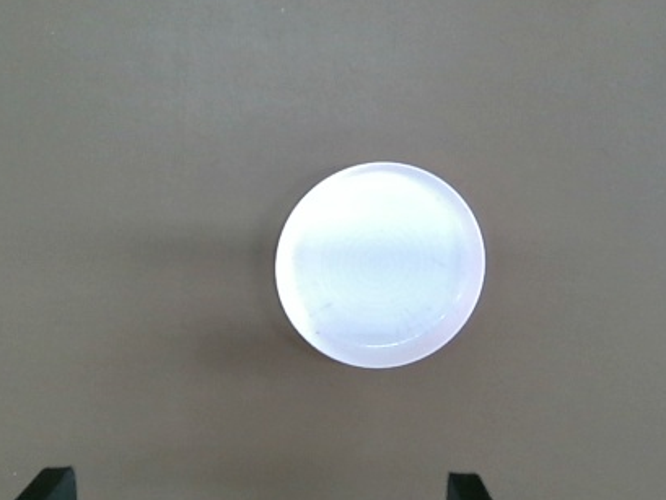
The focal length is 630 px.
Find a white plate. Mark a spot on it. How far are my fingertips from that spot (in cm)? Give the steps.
Where the fingertips would meet: at (267, 488), depth ≈ 16.4 cm
White plate: at (381, 248), depth ≈ 56.3 cm
Ahead = object depth - fingertip depth = 56.3 - 16.4 = 39.9 cm
Right of the fingertips ≈ 7.6 cm
Down from the fingertips ≈ -6.9 cm
Distance = √(ahead² + right² + down²) = √(39.9² + 7.6² + (-6.9)²) = 41.2 cm
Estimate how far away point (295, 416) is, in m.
0.60
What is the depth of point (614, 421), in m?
0.61
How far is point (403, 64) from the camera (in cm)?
54.3
